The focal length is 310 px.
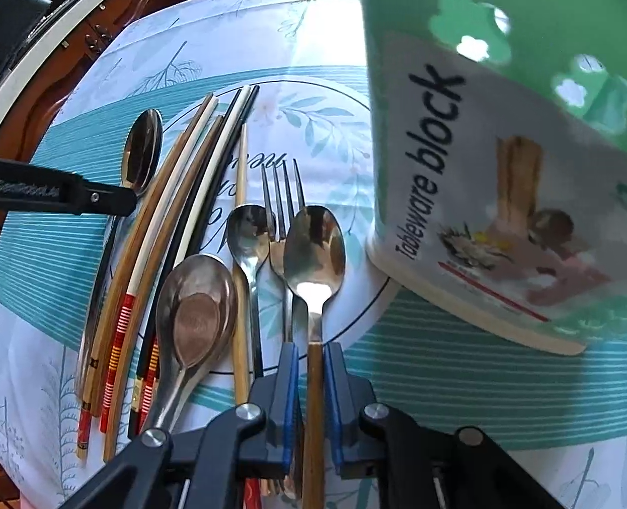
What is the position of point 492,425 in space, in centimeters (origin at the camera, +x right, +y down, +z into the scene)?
(8.2, 7.6, 10.6)

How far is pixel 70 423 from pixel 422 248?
0.792 feet

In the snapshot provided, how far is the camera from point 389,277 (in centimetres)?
13.8

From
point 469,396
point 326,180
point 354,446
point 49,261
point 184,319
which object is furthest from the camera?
point 49,261

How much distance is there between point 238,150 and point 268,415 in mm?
153

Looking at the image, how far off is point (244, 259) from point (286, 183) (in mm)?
49

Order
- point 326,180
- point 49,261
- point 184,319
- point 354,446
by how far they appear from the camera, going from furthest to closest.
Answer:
1. point 49,261
2. point 326,180
3. point 184,319
4. point 354,446

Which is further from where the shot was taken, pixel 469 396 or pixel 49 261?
pixel 49 261

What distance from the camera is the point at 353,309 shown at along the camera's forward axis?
136 mm

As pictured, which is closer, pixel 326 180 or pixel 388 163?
pixel 388 163

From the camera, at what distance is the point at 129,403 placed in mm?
138

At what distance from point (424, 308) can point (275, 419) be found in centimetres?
8.5

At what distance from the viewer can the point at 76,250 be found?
18.3 cm

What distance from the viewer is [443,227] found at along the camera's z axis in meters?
0.08

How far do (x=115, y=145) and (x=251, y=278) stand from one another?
189 mm

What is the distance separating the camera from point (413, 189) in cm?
7.2

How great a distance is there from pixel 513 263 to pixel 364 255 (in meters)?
0.08

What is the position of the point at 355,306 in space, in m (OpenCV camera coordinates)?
(0.019, 0.023, 0.136)

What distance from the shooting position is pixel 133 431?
12.6 cm

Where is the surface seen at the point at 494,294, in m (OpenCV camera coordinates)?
(0.060, 0.012, 0.089)

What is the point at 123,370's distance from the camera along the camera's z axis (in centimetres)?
14.0

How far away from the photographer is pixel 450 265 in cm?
9.3

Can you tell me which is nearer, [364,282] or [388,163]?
[388,163]
